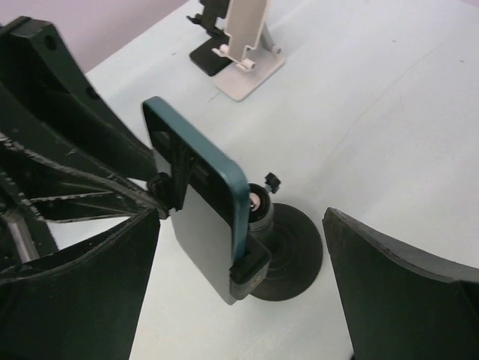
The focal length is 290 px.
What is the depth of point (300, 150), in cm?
39.8
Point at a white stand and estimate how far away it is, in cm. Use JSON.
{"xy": [247, 19], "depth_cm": 39.2}
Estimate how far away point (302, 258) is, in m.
0.33
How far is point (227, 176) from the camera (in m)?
0.11
